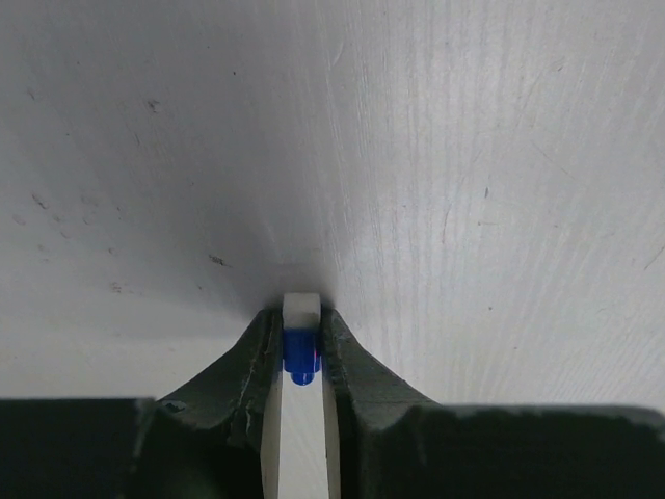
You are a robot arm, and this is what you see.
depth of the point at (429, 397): 2.8 in.
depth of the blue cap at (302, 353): 5.5 in.
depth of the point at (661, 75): 3.8 in.
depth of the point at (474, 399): 7.8 in.
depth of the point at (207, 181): 4.4 in.
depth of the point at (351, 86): 3.8 in.
